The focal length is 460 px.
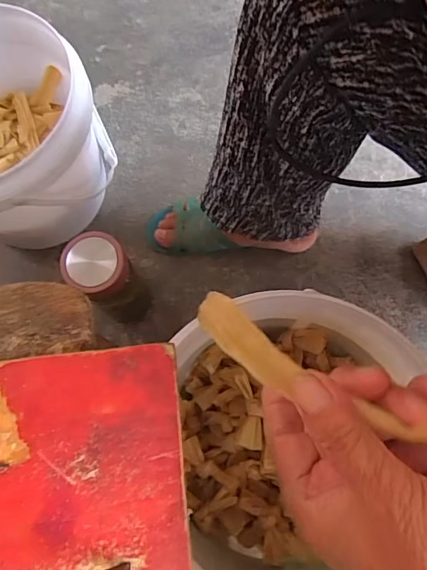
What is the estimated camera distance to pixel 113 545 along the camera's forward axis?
6.84 inches

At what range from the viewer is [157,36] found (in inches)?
30.45

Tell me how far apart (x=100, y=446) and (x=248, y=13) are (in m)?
0.298

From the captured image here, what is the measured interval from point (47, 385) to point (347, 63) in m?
0.274

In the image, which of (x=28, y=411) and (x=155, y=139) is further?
(x=155, y=139)

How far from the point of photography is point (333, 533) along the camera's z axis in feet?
0.623

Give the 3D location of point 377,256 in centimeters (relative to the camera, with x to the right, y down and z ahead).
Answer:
(23.5, -4.3, 67.4)

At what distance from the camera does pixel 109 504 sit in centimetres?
17.7

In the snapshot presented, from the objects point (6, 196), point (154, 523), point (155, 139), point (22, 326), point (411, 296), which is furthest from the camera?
point (155, 139)

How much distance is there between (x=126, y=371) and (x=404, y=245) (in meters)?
0.586

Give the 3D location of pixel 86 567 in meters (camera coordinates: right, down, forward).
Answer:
(-0.048, 0.104, 0.172)

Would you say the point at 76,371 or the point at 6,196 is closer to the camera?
the point at 76,371

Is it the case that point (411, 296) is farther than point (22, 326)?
Yes

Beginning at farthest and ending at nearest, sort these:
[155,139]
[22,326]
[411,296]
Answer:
1. [155,139]
2. [411,296]
3. [22,326]

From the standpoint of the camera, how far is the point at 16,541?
17.4cm

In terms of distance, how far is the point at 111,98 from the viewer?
29.28 inches

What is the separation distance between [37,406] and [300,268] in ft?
1.718

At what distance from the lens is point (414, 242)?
0.679 m

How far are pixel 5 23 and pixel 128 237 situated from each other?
0.312 m

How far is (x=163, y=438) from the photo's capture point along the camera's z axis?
0.184m

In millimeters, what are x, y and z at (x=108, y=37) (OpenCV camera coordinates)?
(-183, -429, 771)

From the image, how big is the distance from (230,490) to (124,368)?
0.347 meters

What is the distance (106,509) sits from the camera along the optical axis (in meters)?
0.177
